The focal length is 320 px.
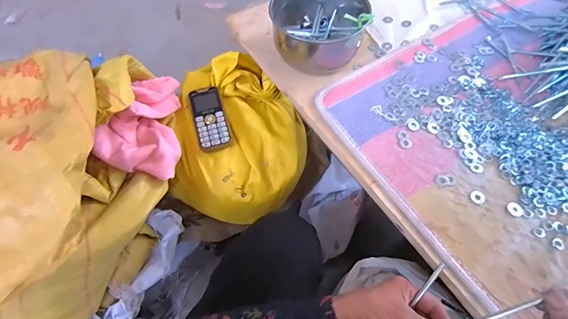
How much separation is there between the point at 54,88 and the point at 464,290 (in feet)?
2.04

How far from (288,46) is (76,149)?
0.35 m

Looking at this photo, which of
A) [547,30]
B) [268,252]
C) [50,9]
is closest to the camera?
[268,252]

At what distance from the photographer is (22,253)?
0.33 meters

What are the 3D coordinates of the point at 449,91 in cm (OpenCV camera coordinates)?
(27.6, -11.4, 53.6)

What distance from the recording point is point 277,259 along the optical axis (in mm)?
443

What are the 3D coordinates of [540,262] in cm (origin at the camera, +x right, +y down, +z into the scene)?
(31.4, 12.6, 40.0)

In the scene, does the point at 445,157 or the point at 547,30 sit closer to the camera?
the point at 445,157

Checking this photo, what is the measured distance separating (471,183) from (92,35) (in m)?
1.49

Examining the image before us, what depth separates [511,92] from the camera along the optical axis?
531 mm

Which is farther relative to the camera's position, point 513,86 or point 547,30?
point 547,30

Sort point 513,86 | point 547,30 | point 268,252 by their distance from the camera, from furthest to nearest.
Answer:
1. point 547,30
2. point 513,86
3. point 268,252

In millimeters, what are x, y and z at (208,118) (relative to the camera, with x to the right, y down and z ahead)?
(-131, -71, 563)

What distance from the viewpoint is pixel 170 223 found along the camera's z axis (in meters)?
0.59

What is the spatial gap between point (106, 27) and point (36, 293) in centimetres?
124.1

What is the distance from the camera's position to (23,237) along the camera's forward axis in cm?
33.5

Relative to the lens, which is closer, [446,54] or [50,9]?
[446,54]

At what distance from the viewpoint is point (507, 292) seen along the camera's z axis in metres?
0.38

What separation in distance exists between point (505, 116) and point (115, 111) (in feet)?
1.92

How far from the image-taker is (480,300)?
0.38m

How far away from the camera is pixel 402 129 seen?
49.9 cm

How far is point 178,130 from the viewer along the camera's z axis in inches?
22.41

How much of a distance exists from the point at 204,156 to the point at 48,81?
0.841ft
